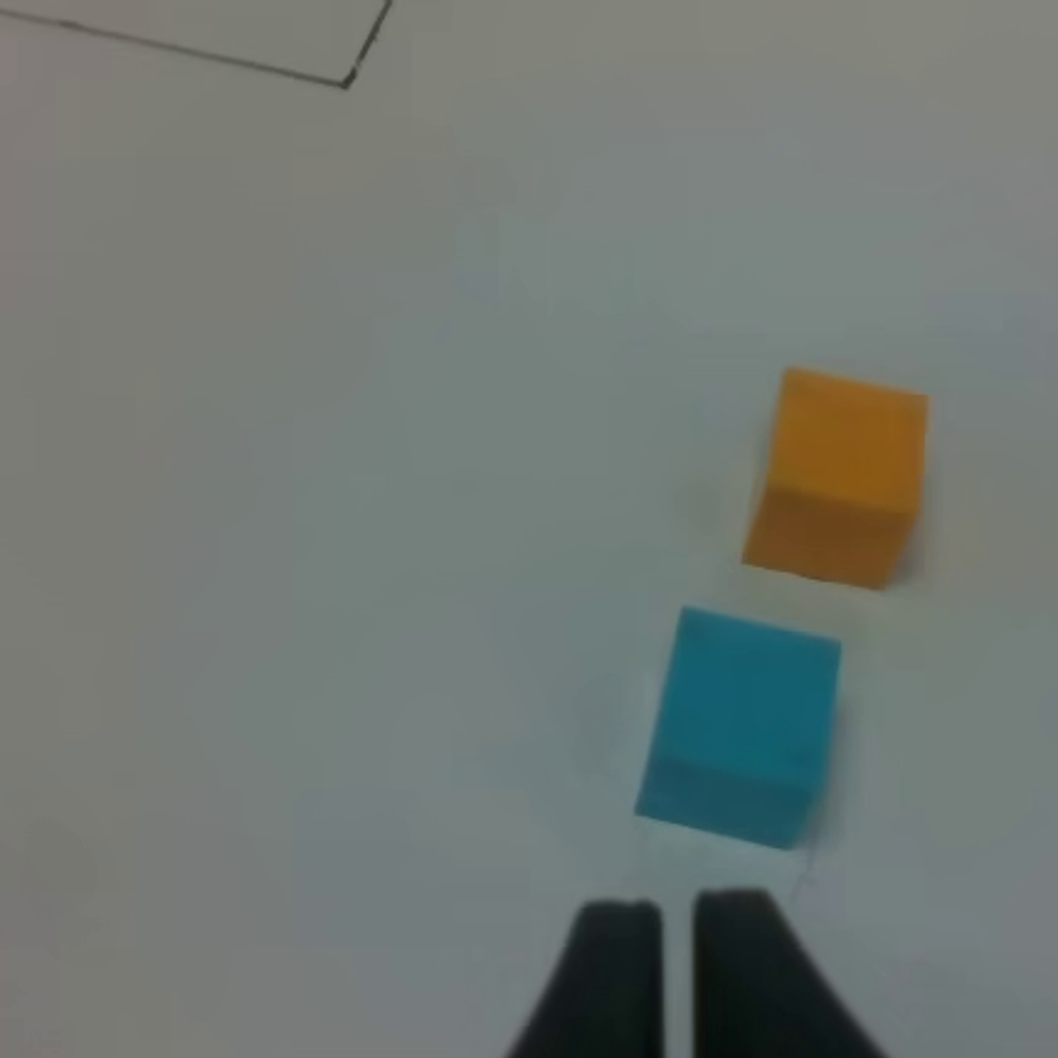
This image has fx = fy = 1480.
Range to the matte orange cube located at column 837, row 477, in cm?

38.4 centimetres

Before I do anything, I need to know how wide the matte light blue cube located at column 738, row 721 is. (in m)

0.041 metres

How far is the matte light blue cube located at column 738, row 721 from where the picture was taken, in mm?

347 millimetres

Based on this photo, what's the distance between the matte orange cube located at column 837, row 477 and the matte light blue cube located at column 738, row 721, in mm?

76 millimetres

